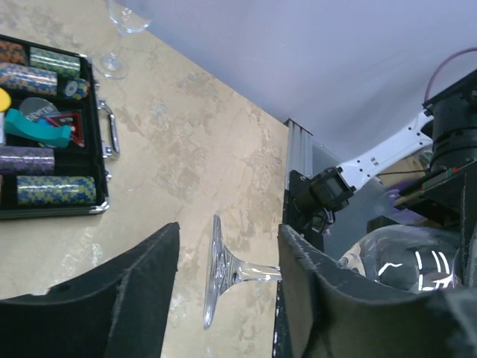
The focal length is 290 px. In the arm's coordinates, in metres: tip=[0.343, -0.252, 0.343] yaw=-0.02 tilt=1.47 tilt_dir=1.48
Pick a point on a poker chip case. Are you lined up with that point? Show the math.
Poker chip case: at (47, 180)
Spot straight below the gripper: (100, 322)
Error right in the picture ≈ -0.114 m
Error up in the picture ≈ 0.152 m
Picture right, in the arm's axes = (cos(yaw), sin(yaw)) = (cos(-0.02), sin(-0.02)) = (1.000, -0.020)
Picture up, in the arm's axes = (-sin(yaw), cos(yaw)) = (0.020, 1.000)
Move = error right * picture right + error up * picture up = -0.114 * (1.000, -0.020) + 0.152 * (0.020, 1.000) = (-0.111, 0.154) m
Target = tip + move = (0.343, -0.252) + (-0.111, 0.154) = (0.232, -0.098) m
Length of the move = sqrt((-0.111)^2 + 0.154^2) = 0.190 m
Lined up (within 0.02 m)? 0.190 >= 0.02, so no
